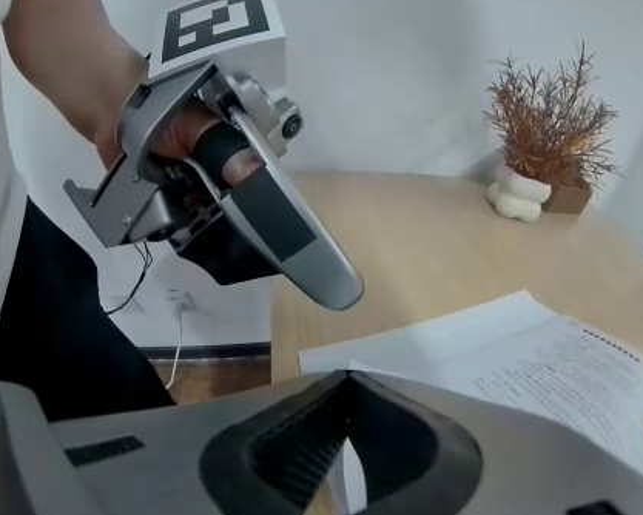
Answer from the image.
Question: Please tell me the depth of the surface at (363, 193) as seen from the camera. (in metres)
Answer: I'd estimate 0.373 m.

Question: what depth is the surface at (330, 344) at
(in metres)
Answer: 0.175 m or so.

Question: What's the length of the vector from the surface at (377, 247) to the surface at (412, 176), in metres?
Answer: Best guess: 0.272 m.

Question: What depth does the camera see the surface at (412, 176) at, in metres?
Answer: 0.450 m, roughly.

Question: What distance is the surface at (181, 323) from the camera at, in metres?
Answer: About 0.685 m from the camera.

